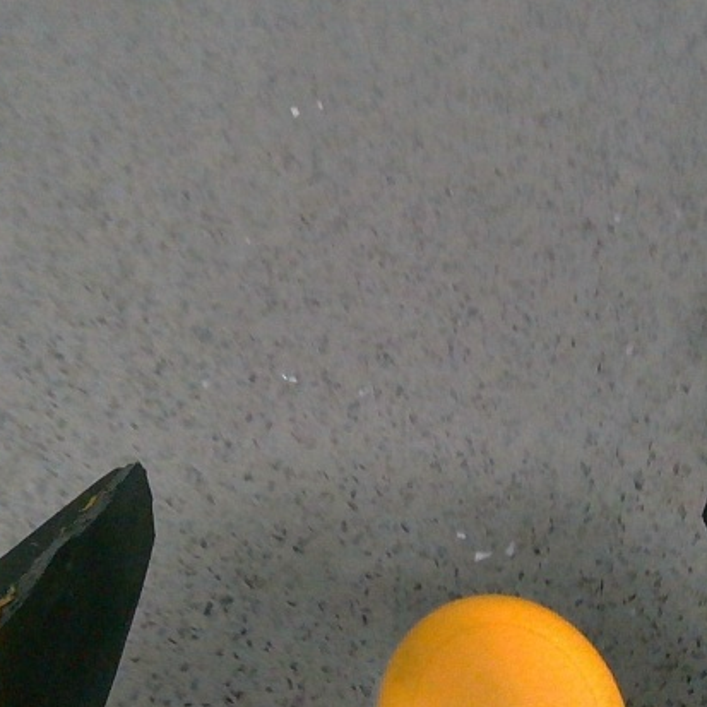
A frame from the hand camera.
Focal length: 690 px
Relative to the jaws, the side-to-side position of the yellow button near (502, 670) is 13 mm to the right.
